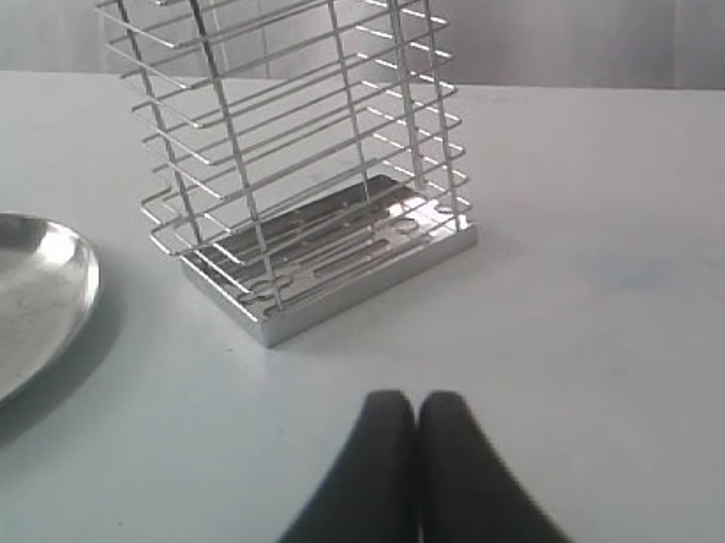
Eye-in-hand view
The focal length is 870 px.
The camera is separated from the spot at (358, 184) by 23.7 inches.
The distance between the camera and the spot at (598, 76) comes out to 31.0 inches.
Checking the spot at (715, 335) against the spot at (607, 461), the one with less depth is the spot at (607, 461).
Looking through the camera, the spot at (321, 378) is about 17.3 inches away.
Looking at the spot at (448, 432) and the spot at (113, 524), what sits nearer the lens is the spot at (448, 432).
Measured in 3D, the distance from the spot at (358, 184) to the spot at (715, 335) is 10.5 inches.
